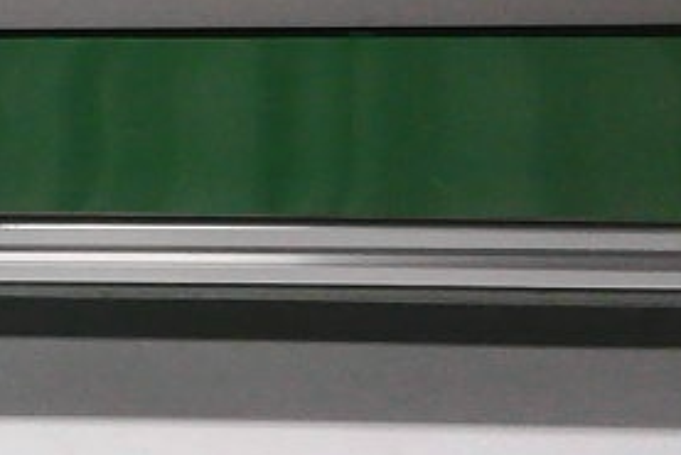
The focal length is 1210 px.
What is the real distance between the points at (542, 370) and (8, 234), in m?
0.180
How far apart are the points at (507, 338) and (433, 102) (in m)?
0.085
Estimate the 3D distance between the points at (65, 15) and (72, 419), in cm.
36.0
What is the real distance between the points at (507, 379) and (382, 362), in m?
0.041
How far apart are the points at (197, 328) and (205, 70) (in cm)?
10.0
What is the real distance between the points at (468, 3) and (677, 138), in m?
0.294
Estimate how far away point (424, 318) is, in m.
0.424
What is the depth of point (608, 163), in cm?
38.2
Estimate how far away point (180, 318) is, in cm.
43.0
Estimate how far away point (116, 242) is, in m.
0.366
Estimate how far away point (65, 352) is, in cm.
41.1
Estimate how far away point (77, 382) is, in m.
0.396
